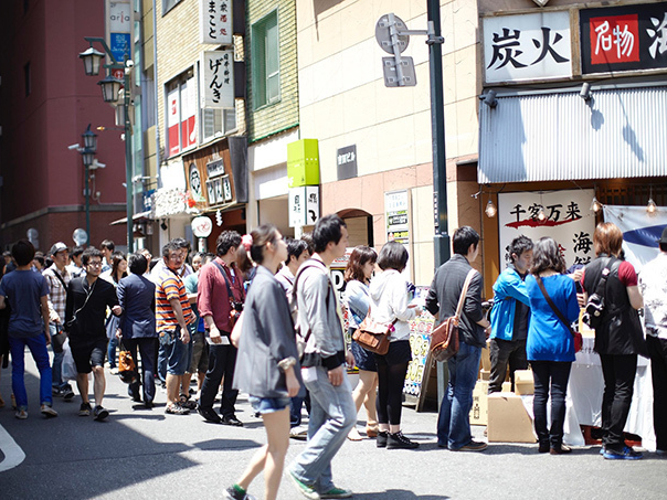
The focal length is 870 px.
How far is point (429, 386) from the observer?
10693 millimetres

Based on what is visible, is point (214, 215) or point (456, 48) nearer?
point (456, 48)

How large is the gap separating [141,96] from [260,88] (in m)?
9.72

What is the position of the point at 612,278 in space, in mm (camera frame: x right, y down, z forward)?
(2481, 255, 7690)

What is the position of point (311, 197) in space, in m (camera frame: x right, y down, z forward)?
(-0.43, -1.06, 17.40)

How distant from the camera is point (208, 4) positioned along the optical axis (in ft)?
66.1

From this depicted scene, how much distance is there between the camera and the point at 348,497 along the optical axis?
657cm

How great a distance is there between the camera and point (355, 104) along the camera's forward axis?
16.0 metres

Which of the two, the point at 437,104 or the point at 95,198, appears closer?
the point at 437,104

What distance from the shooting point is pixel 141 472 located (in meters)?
7.54

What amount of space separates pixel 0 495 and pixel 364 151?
10.1m

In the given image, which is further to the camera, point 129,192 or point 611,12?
point 129,192

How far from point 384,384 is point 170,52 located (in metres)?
19.2

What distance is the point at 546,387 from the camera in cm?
786

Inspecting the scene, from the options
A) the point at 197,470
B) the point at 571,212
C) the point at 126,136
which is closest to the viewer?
the point at 197,470

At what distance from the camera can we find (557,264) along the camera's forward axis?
25.8 feet

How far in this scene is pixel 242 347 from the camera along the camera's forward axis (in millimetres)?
5823

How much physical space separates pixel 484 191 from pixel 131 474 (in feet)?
23.7

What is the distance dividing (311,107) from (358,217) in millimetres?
2444

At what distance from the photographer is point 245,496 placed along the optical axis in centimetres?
607

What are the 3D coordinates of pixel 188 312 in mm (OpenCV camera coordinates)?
(-1798, 779, 10789)

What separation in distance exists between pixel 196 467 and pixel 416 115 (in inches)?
318

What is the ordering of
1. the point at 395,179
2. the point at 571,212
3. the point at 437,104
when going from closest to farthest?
1. the point at 437,104
2. the point at 571,212
3. the point at 395,179
